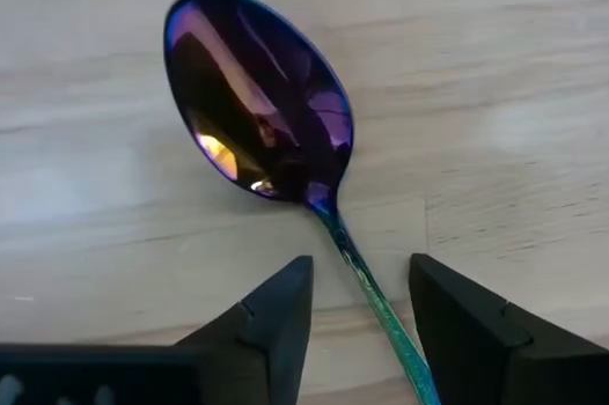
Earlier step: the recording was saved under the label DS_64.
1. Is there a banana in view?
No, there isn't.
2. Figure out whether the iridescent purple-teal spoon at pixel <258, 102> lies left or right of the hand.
left
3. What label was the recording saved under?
DS_64
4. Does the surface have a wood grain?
Yes, it does.
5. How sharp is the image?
The image is somewhat soft and slightly blurry.
